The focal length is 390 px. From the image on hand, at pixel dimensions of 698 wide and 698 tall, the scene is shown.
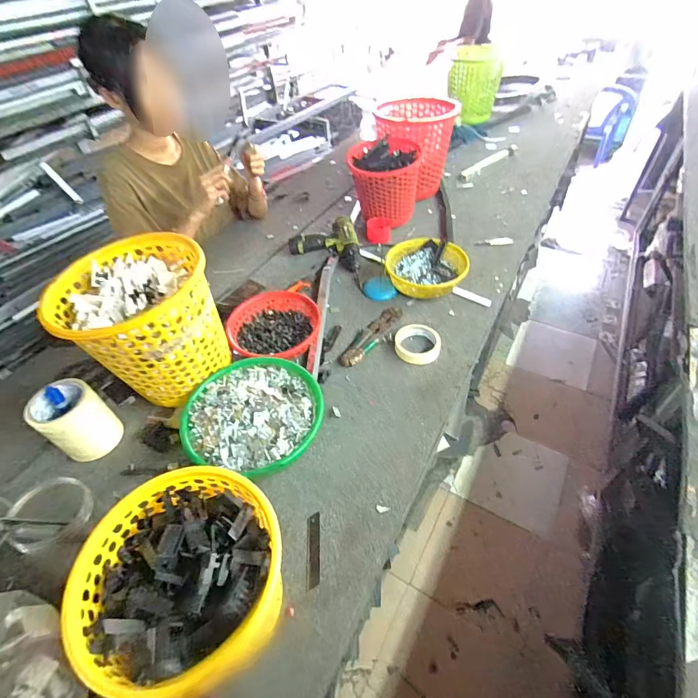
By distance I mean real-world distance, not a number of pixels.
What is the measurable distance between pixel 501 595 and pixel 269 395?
4.222 ft

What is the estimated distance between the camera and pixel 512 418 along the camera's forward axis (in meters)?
1.895

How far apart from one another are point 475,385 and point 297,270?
44.60 inches

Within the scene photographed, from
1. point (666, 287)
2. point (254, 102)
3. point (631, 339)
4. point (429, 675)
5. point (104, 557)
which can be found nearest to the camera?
point (104, 557)

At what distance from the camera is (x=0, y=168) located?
1590 millimetres

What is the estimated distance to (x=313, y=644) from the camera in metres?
0.471

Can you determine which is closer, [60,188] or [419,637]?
[419,637]

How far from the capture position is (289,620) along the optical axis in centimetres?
50.1

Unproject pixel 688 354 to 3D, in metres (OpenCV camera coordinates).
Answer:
(0.764, 0.012, 0.871)

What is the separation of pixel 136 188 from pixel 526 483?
5.950ft

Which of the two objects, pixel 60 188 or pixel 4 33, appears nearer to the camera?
pixel 4 33

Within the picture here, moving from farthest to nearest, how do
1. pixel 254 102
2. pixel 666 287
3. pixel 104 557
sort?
pixel 254 102, pixel 666 287, pixel 104 557

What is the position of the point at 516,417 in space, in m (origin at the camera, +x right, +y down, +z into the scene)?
(0.829, 0.340, 1.919)

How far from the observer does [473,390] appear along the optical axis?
5.984ft

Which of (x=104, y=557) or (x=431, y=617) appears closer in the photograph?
(x=104, y=557)

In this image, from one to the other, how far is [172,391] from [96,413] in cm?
12.2

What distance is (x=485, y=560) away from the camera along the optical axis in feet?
4.830

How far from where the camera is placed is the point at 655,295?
1.698 meters

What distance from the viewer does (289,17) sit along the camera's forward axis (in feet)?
6.869

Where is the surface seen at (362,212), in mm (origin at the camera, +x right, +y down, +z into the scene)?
(40, -393, 1116)

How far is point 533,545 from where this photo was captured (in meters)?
1.511

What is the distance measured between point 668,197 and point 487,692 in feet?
7.300

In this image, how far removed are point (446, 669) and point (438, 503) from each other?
51.2 cm
